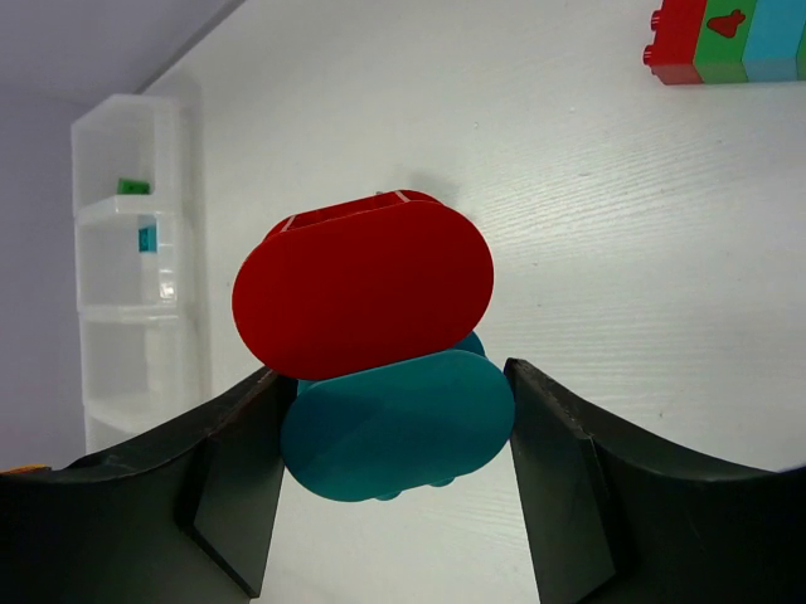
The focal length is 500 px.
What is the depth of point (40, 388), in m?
0.674
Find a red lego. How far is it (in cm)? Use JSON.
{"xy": [675, 24], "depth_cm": 22.7}
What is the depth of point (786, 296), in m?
0.228
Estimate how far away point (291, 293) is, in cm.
11.7
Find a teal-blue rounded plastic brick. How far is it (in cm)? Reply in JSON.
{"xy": [379, 433], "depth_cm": 12.8}
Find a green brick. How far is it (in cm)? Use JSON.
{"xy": [718, 57], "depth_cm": 21.7}
